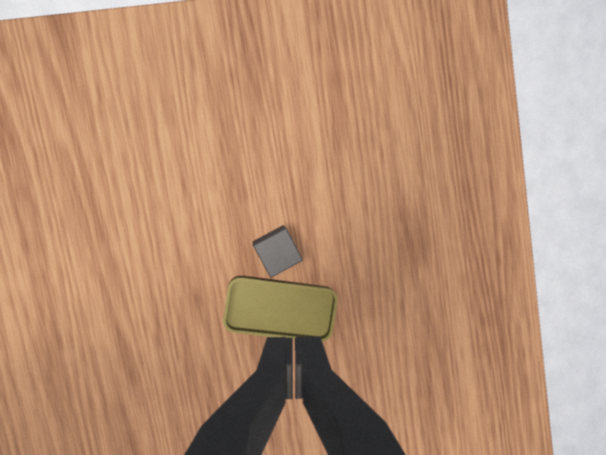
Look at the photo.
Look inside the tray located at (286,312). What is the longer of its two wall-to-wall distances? 3.7 inches.
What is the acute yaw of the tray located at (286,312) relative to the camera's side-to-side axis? 9°.
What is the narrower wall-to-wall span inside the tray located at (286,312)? 1.7 inches.
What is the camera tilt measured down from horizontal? 81°.
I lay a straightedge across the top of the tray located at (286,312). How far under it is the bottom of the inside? 0.3 inches.
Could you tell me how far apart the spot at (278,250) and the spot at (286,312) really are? 2.7 inches.
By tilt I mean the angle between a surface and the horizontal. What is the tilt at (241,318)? 0°.
